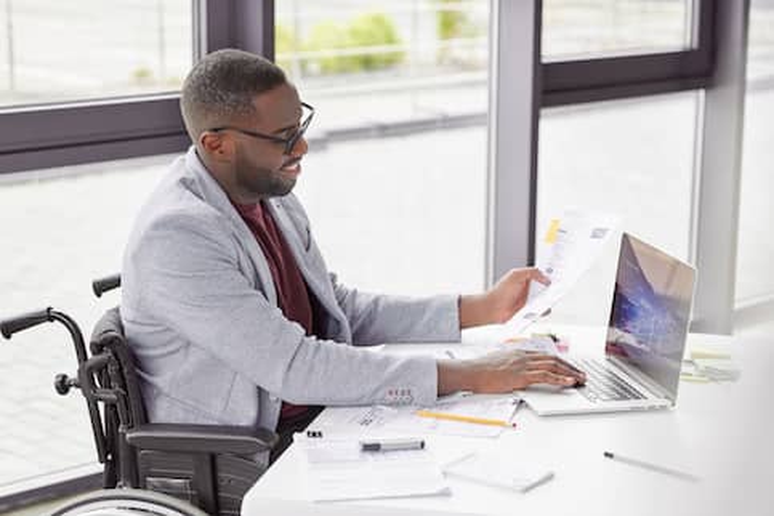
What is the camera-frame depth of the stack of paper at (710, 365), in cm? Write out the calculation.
Opposite edges: (681, 367), (739, 371)
Physical span parallel to the image plane ≈ 10.0 cm
Span in the image = √((739 − 681)² + (371 − 367)²) = 58 px
Focal length ≈ 2030 px
Depth = focal length × physical span ÷ span in the image = 2030 × 10.0 ÷ 58 = 350.0 cm
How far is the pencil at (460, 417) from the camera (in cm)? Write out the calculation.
Opposite edges: (416, 412), (515, 425)
Physical span parallel to the image plane ≈ 16.1 cm
Span in the image = √((515 − 416)² + (425 − 412)²) = 100 px
Depth = focal length × physical span ÷ span in the image = 2030 × 16.1 ÷ 100 = 326.8 cm
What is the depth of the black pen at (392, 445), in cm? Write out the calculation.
Opposite edges: (360, 446), (425, 444)
Physical span parallel to the image plane ≈ 10.0 cm
Span in the image = √((425 − 360)² + (446 − 444)²) = 65 px
Depth = focal length × physical span ÷ span in the image = 2030 × 10.0 ÷ 65 = 312.3 cm
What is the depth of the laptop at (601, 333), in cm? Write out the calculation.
Opposite edges: (611, 235), (611, 412)
Physical span parallel to the image plane ≈ 29.3 cm
Span in the image = 412 − 235 = 177 px
Depth = focal length × physical span ÷ span in the image = 2030 × 29.3 ÷ 177 = 336.0 cm
